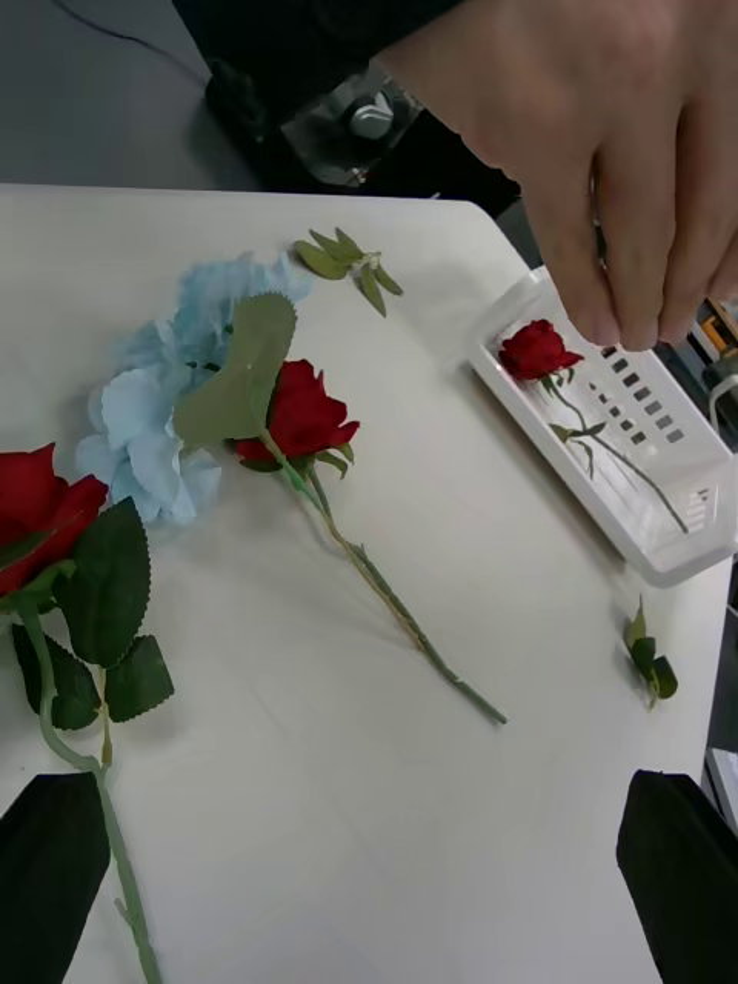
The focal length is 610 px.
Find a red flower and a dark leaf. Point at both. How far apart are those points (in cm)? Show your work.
Red flower: at (537, 349), depth ≈ 70.0 cm
Dark leaf: at (108, 592), depth ≈ 26.1 cm
Offset across the image ≈ 37.5 cm
Depth offset = 70.0 - 26.1 = 43.9 cm
Straight-line distance = √(offset across the image² + depth offset²) = √(37.5² + 43.9²) = 57.7 cm
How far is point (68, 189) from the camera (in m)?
0.437
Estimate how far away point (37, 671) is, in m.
0.263
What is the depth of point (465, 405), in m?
0.654
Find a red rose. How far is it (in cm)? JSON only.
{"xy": [300, 415], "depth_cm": 39.0}
